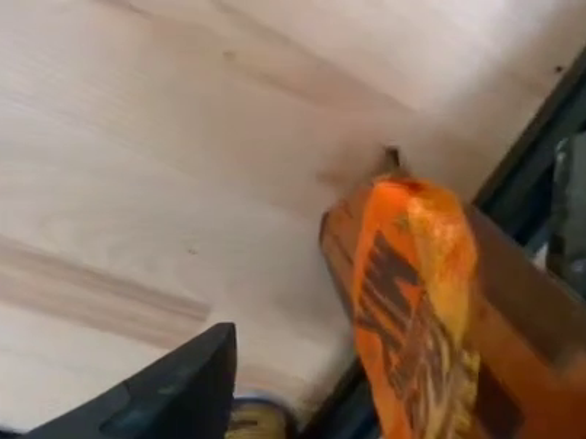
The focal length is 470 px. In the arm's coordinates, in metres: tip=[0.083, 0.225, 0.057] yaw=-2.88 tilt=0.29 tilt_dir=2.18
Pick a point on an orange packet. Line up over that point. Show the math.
Orange packet: at (434, 335)
Where the gripper would land: (328, 215)
Gap right in the picture: about 0.015 m
Gap up in the picture: about 0.008 m (measured parallel to the ground, though from here the point appears below the landing spot)
Picture right, in the arm's axes = (cos(yaw), sin(yaw)) = (cos(-2.88), sin(-2.88)) = (-0.966, -0.259)
Picture up, in the arm's axes = (-sin(yaw), cos(yaw)) = (0.259, -0.966)
Move = gap right * picture right + gap up * picture up = 0.015 * (-0.966, -0.259) + 0.008 * (0.259, -0.966) = (-0.012, -0.012) m
Target = tip + move = (0.083, 0.225) + (-0.012, -0.012) = (0.071, 0.213) m
Distance to move = sqrt((-0.012)^2 + (-0.012)^2) = 0.017 m
Lined up already (within 0.02 m)? 0.017 < 0.02, so yes
